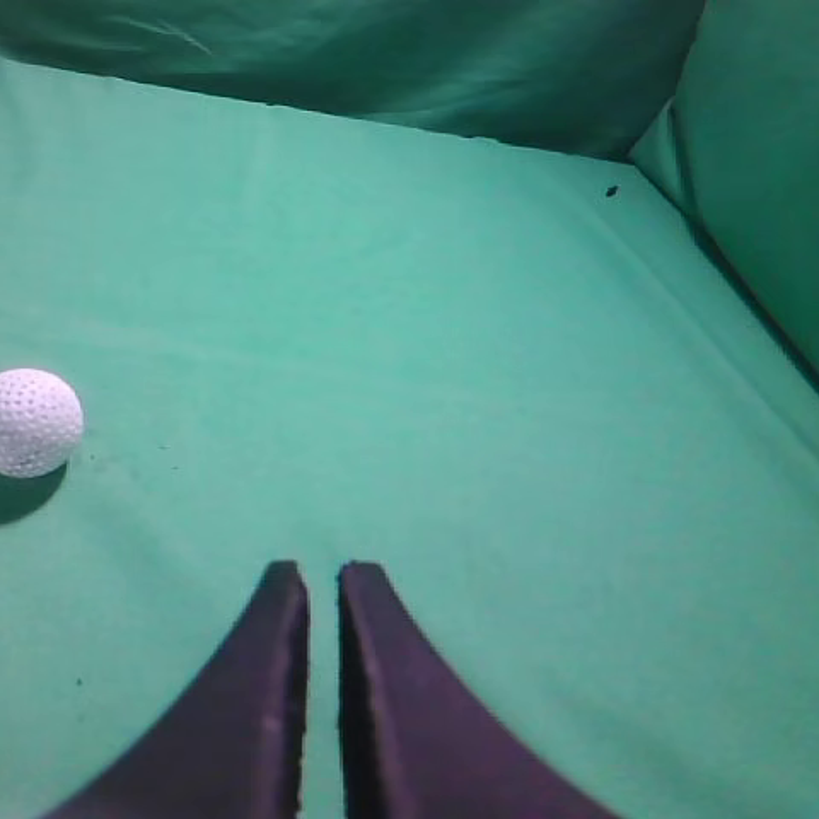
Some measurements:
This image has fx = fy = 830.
approach-axis distance from the fingertips to the ball	16 centimeters
TCP lateral offset to the ball	left: 10 centimeters
